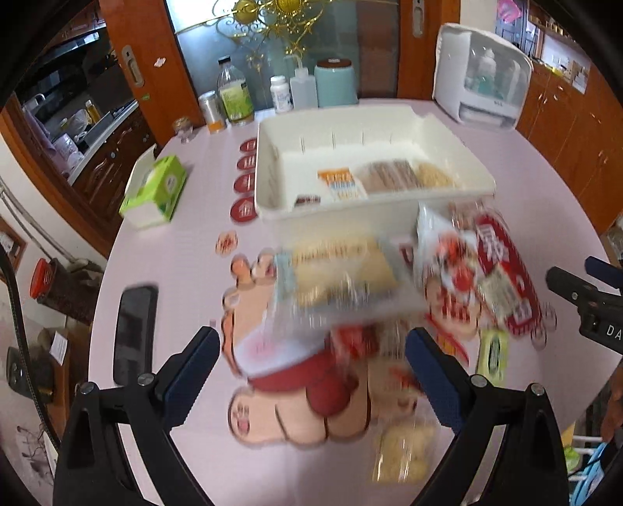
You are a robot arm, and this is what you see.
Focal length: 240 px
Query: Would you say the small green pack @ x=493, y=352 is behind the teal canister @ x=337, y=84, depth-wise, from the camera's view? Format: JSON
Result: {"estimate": false}
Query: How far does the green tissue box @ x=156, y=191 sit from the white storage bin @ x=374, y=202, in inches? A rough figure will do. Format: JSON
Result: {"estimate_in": 13}
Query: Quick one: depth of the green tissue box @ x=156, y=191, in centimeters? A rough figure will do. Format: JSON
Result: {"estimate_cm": 33}
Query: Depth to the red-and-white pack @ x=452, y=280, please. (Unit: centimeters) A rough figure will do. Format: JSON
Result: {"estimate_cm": 24}
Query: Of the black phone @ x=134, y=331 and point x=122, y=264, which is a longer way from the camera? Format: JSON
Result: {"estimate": "point x=122, y=264"}
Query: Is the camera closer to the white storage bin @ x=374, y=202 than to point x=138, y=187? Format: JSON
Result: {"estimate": true}
